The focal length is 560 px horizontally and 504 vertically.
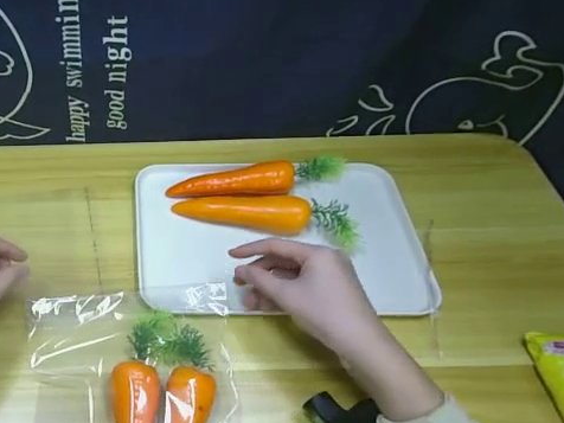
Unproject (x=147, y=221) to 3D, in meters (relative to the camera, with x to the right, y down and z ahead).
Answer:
(-0.145, 0.013, 0.626)

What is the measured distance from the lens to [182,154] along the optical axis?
717 mm

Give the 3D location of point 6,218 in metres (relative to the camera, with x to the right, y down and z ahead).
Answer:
(-0.308, 0.009, 0.590)

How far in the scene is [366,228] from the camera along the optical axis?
0.684 m

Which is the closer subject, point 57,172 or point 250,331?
point 250,331

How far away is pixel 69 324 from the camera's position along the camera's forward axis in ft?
1.667

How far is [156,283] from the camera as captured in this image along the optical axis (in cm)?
57.1

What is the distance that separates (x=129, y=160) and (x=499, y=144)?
0.465m

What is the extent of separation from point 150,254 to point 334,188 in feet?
0.779

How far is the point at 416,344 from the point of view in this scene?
614mm

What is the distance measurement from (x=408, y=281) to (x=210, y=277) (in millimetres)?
204

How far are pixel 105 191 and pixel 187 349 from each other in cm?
24.2

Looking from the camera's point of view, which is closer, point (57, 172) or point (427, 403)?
point (427, 403)

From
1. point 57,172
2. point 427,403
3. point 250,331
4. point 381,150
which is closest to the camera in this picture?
point 427,403

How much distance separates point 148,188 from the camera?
0.651 m

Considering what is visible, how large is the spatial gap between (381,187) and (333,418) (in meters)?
0.306

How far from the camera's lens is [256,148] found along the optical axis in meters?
0.737

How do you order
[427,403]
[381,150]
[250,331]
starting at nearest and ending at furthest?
1. [427,403]
2. [250,331]
3. [381,150]

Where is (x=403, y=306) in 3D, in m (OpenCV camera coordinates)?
(0.114, 0.106, 0.634)

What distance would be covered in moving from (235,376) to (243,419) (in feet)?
0.138

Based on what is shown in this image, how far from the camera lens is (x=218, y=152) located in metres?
0.726

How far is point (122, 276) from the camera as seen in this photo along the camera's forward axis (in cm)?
57.8

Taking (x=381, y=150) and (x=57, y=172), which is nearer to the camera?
(x=57, y=172)
